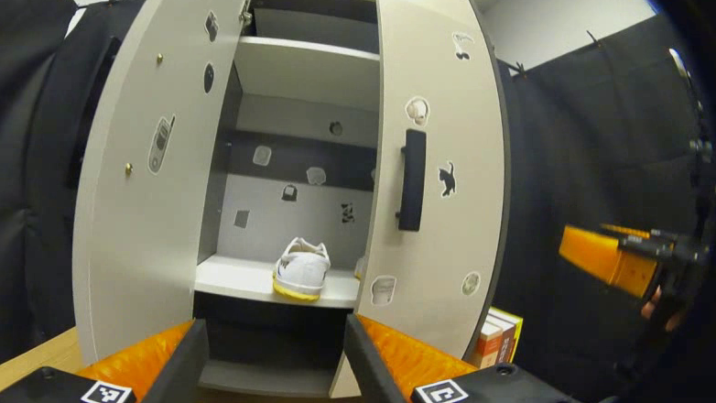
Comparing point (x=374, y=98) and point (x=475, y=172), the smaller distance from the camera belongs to point (x=475, y=172).
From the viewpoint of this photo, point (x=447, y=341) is 17.4 inches away.
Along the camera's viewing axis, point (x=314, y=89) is 25.4 inches out.
